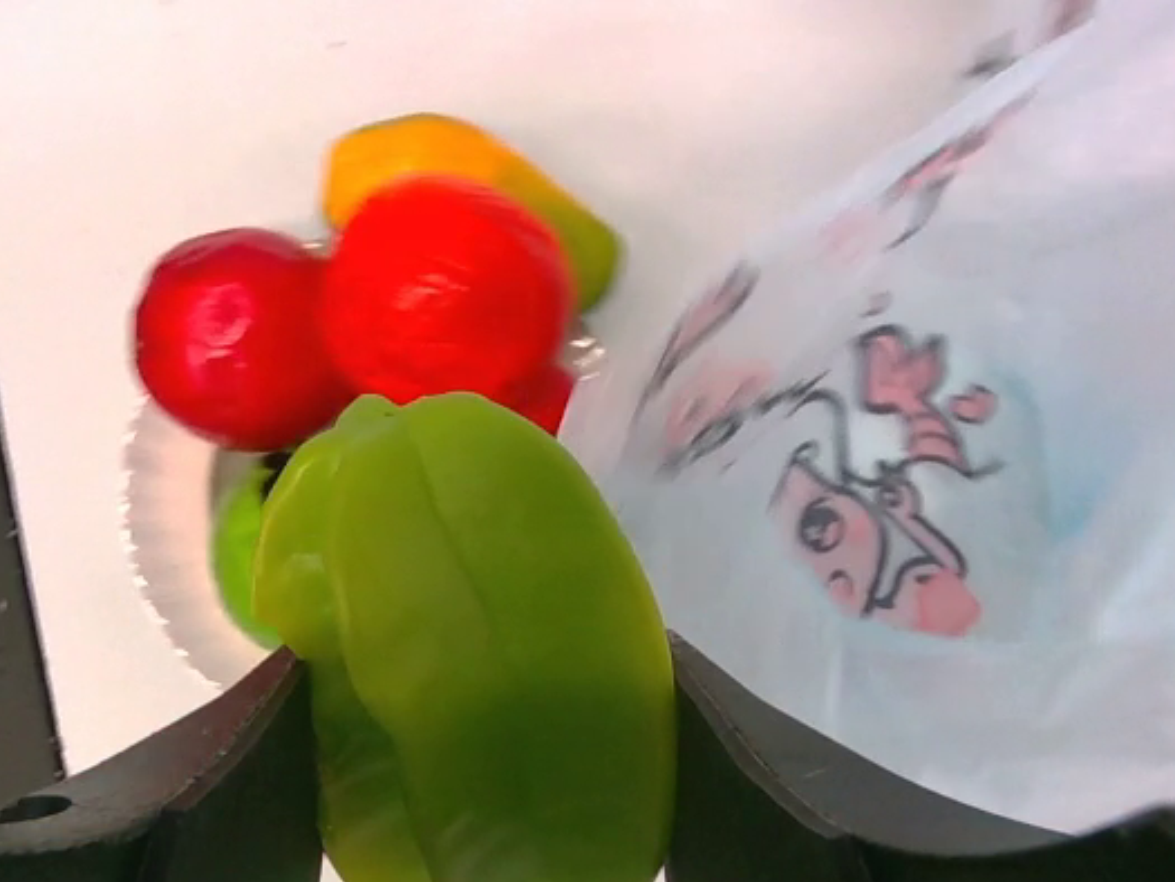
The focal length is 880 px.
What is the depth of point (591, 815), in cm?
11.7
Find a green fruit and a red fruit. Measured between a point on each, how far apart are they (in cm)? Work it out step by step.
Green fruit: pixel (455, 583), depth ≈ 11.3 cm
Red fruit: pixel (231, 357), depth ≈ 27.1 cm
Difference in the image plane ≈ 10.0 cm
Depth difference = 27.1 − 11.3 = 15.8 cm
Distance = √(difference in the image plane² + depth difference²) = √(10.0² + 15.8²) = 18.7 cm
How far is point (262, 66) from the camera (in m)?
0.375
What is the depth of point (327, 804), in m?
0.125
